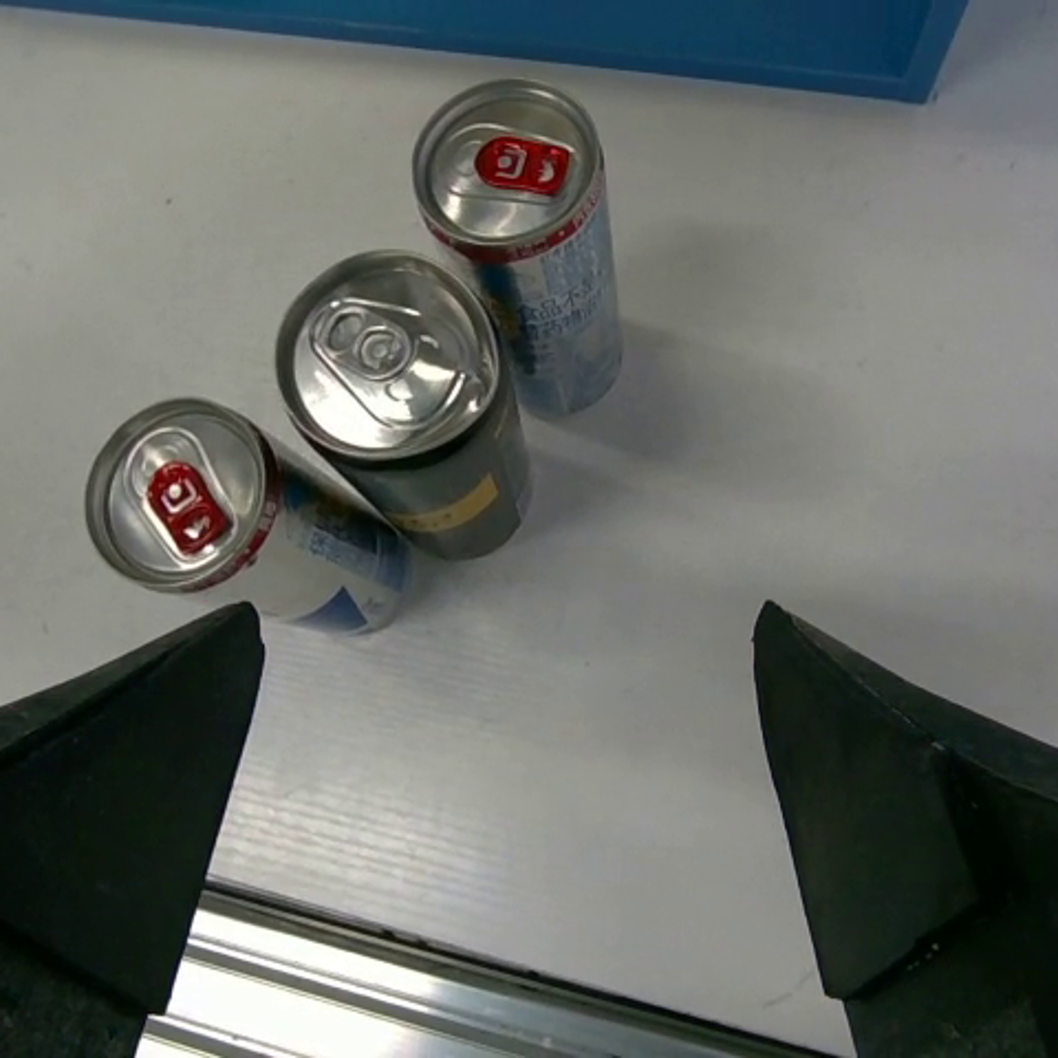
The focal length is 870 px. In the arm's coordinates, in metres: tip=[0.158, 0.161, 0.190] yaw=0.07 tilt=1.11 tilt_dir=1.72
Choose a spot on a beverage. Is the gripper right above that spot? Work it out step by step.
Beverage: pixel (391, 373)
Spot straight below the gripper: (607, 681)
Offset right in the picture ≈ -0.036 m
Offset up in the picture ≈ 0.066 m
Picture right, in the arm's axes = (cos(yaw), sin(yaw)) = (cos(0.07), sin(0.07)) = (0.998, 0.070)
Picture up, in the arm's axes = (-sin(yaw), cos(yaw)) = (-0.070, 0.998)
Move = offset right × picture right + offset up × picture up = -0.036 × (0.998, 0.070) + 0.066 × (-0.070, 0.998) = (-0.041, 0.063) m
New position = tip + move = (0.158, 0.161) + (-0.041, 0.063) = (0.117, 0.224) m
Distance to move = √((-0.041)² + 0.063²) = 0.075 m
Lined up (within 0.02 m)? 0.075 ≥ 0.02, so no
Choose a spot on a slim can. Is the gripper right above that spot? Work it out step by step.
Slim can: pixel (195, 505)
Spot straight below the gripper: (607, 681)
Offset right in the picture ≈ -0.094 m
Offset up in the picture ≈ 0.039 m
Picture right, in the arm's axes = (cos(yaw), sin(yaw)) = (cos(0.07), sin(0.07)) = (0.998, 0.070)
Picture up, in the arm's axes = (-sin(yaw), cos(yaw)) = (-0.070, 0.998)
Move = offset right × picture right + offset up × picture up = -0.094 × (0.998, 0.070) + 0.039 × (-0.070, 0.998) = (-0.097, 0.032) m
New position = tip + move = (0.158, 0.161) + (-0.097, 0.032) = (0.061, 0.193) m
Distance to move = √((-0.097)² + 0.032²) = 0.102 m
Lined up (within 0.02 m)? 0.102 ≥ 0.02, so no
